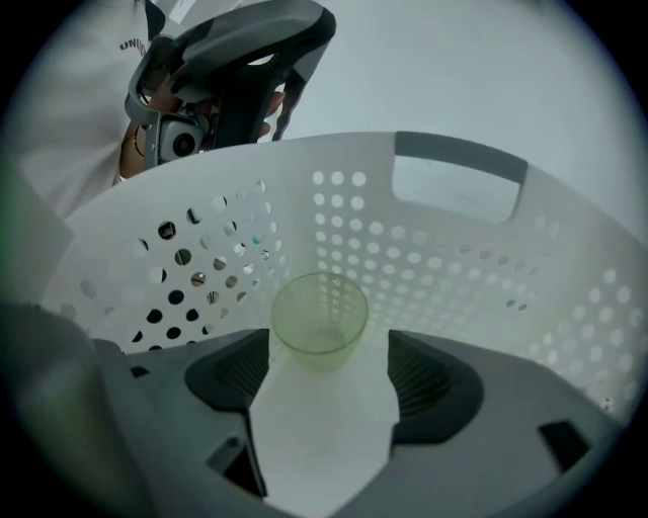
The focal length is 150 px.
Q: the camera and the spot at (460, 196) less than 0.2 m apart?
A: no
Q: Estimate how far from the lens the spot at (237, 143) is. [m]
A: 0.088
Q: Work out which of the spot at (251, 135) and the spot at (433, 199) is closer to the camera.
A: spot at (251, 135)
